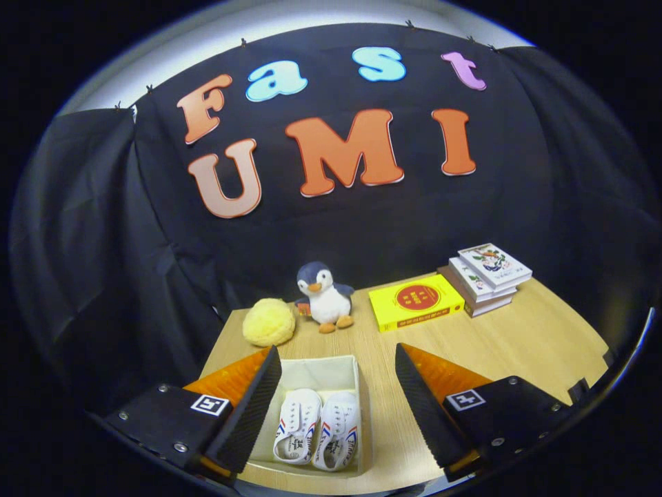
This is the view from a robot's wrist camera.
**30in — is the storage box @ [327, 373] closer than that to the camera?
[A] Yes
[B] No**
A

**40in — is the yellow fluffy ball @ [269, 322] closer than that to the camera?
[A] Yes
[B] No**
A

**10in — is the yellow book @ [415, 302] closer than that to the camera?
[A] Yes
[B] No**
B

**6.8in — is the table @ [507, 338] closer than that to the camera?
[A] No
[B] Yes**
A

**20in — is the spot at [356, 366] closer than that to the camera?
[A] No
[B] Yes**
B

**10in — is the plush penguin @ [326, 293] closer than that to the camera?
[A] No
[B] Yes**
A

